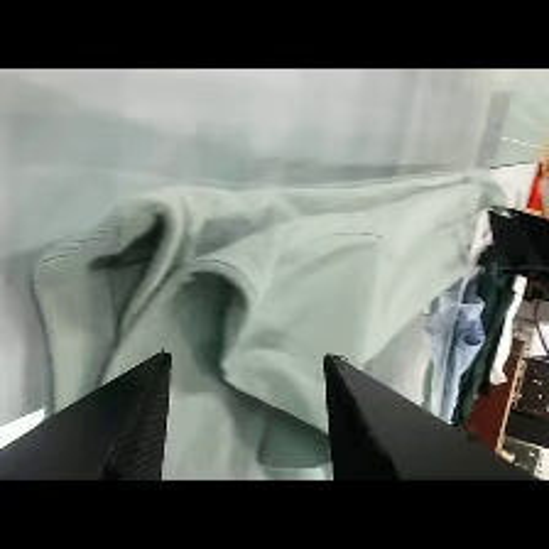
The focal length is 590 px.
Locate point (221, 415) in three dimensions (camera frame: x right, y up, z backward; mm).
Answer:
(-17, -65, -293)

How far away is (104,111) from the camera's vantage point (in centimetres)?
17.3

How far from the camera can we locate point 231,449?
0.31 meters

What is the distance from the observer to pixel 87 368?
19.7 centimetres

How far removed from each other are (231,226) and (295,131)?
6.5cm

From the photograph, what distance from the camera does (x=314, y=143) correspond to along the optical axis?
305 millimetres

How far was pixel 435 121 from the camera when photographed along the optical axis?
1.668ft

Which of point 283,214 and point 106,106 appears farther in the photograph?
point 283,214

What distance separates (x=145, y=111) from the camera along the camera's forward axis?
0.19 meters

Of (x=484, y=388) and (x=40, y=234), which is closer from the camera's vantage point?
(x=40, y=234)

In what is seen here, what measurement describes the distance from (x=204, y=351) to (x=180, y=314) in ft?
0.10

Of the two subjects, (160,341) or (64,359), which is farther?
(160,341)

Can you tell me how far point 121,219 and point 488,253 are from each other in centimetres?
94.0

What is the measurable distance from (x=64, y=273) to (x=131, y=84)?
0.06 metres

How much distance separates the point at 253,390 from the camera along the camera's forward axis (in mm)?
303

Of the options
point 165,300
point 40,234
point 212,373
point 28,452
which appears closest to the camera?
point 28,452

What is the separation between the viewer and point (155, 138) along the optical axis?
7.72 inches

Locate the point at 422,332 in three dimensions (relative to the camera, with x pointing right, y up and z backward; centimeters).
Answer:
(21.0, -6.1, -74.0)

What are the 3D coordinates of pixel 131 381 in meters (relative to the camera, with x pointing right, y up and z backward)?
(-0.021, -0.017, -0.100)

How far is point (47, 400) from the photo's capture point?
185 mm

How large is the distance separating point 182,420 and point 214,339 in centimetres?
3.8

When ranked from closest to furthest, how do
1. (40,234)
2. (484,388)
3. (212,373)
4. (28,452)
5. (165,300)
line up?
1. (28,452)
2. (40,234)
3. (165,300)
4. (212,373)
5. (484,388)

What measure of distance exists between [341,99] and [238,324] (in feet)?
0.46
